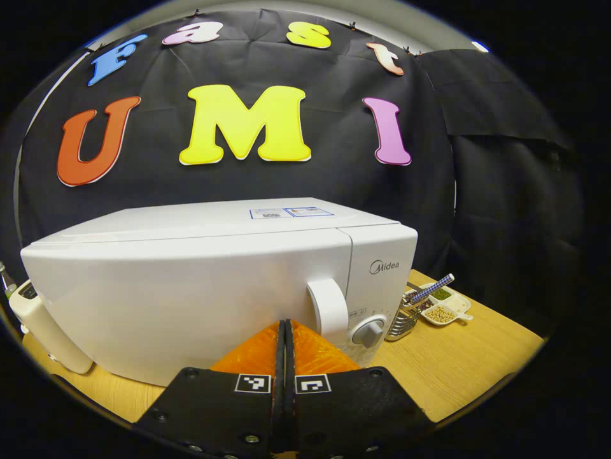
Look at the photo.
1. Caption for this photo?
Gripper facing a white Midea microwave
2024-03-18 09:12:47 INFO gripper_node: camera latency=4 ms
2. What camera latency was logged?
4 ms
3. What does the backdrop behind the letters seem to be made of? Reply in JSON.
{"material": "fabric"}
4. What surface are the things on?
They are on a light wood-coloured tabletop.
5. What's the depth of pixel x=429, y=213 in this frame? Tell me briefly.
The depth of pixel x=429, y=213 is 66.3cm.
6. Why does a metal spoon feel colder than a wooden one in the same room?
Metal conducts heat away from your hand faster than wood does.
